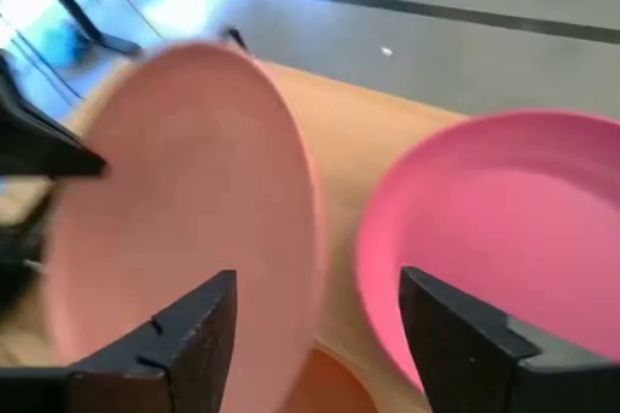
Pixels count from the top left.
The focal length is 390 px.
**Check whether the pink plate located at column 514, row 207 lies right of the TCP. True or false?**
true

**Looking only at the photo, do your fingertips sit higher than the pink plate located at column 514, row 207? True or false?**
False.

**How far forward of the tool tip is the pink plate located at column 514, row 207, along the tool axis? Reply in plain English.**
The forward offset of the pink plate located at column 514, row 207 from the gripper's fingertips along the gripper's pointing direction is 12.9 cm.

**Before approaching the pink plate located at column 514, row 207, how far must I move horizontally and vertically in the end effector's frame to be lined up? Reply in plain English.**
The alignment correction needed for the pink plate located at column 514, row 207 in the tool frame is 13.1 cm to the right and 2.2 cm down.

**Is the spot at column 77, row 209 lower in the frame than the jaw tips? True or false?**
False.

